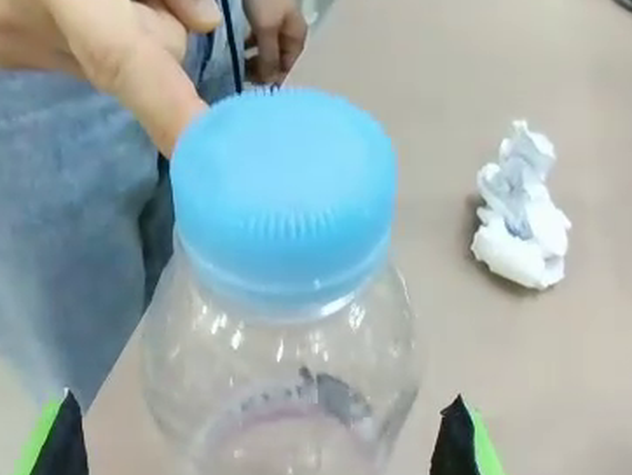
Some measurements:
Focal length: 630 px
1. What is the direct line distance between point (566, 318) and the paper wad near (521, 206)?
about 6.3 cm
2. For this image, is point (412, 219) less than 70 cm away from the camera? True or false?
true
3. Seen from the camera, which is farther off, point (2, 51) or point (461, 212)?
point (461, 212)
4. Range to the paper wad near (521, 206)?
about 32.4 cm
